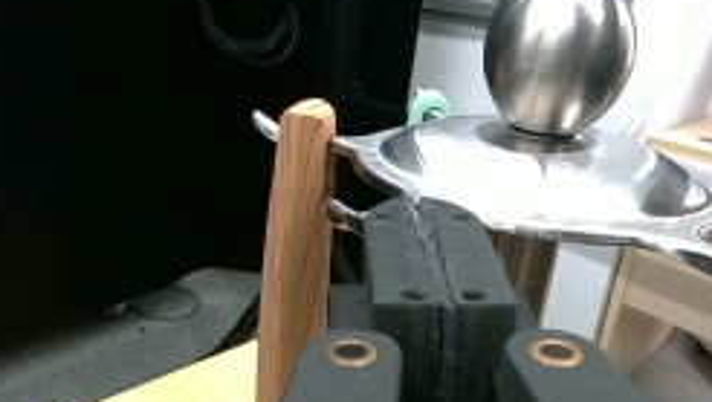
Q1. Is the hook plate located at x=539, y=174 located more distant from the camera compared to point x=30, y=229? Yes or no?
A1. no

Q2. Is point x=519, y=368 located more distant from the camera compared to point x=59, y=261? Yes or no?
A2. no

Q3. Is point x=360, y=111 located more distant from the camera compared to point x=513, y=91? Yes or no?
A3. yes

